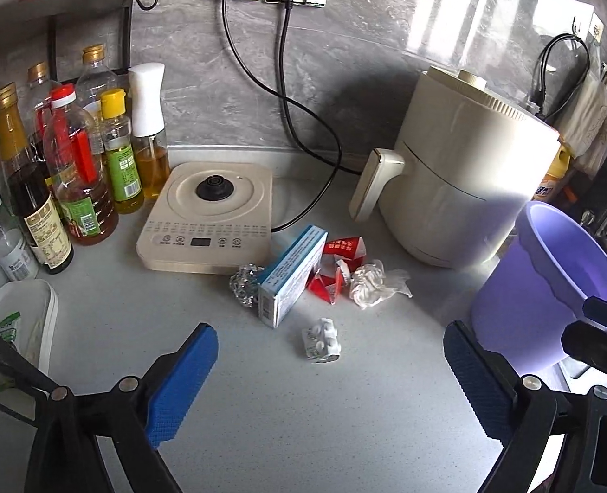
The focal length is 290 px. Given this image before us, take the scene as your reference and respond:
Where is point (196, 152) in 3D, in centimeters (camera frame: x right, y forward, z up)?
(-18.4, 44.3, 15.8)

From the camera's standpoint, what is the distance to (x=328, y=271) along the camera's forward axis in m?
0.360

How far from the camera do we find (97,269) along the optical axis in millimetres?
300

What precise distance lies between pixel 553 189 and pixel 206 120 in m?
0.805

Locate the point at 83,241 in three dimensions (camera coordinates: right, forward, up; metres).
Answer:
(-0.310, 0.313, 0.007)

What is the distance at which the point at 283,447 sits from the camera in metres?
0.205

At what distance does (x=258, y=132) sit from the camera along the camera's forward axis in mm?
448

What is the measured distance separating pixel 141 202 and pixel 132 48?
0.814 feet

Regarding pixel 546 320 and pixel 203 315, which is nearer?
pixel 546 320

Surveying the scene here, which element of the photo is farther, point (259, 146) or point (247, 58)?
point (259, 146)

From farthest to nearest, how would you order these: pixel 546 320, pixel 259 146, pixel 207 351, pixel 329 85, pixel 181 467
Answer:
pixel 259 146, pixel 329 85, pixel 546 320, pixel 181 467, pixel 207 351

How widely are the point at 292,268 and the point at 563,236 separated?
0.370 m

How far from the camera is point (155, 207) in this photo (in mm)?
358

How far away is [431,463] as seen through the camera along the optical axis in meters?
0.196

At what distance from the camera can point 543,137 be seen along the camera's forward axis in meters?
0.235

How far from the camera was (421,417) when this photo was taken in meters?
0.233

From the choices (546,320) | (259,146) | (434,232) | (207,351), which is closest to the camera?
(207,351)

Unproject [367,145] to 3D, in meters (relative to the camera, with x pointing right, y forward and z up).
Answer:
(0.115, 0.490, 0.185)

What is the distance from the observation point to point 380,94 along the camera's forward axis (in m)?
0.419

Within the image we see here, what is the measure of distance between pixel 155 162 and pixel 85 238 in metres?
0.154

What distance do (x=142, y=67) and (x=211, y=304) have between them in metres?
0.321

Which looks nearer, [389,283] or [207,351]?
[207,351]

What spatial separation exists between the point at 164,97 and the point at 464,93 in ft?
1.401
